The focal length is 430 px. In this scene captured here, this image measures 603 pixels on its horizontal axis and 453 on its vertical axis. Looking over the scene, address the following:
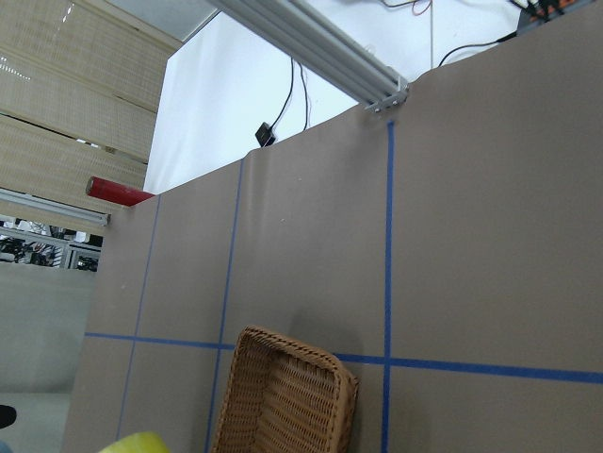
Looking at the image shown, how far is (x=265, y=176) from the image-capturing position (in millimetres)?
835

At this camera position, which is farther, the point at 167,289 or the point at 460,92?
the point at 167,289

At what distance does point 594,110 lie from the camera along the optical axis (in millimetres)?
476

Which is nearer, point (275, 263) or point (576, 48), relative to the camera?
point (576, 48)

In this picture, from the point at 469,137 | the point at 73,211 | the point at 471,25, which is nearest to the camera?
the point at 469,137

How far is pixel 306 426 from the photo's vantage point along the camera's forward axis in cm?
59.3

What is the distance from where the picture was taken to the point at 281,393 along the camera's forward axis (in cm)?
63.8

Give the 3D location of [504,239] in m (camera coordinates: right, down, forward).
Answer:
(0.233, 0.016, 0.500)

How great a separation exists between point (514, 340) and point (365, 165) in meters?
0.327

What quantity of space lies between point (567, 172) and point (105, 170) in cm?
176.7

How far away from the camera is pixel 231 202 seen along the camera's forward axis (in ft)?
2.910

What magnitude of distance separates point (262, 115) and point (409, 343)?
0.732 meters

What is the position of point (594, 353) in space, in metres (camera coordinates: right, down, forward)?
(0.279, 0.122, 0.412)

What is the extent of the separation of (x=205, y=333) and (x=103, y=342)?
421 millimetres

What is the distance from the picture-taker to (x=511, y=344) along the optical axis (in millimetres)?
462

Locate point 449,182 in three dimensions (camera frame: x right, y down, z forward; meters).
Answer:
(0.193, -0.055, 0.568)

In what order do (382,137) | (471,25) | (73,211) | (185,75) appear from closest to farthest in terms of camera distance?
(382,137) → (471,25) → (185,75) → (73,211)

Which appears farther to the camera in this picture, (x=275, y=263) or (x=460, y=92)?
(x=275, y=263)

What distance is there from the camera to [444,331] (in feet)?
1.691

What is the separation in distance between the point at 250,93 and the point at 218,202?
15.23 inches

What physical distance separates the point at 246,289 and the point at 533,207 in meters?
0.480

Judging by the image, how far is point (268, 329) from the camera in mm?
708

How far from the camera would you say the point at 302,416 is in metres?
0.601
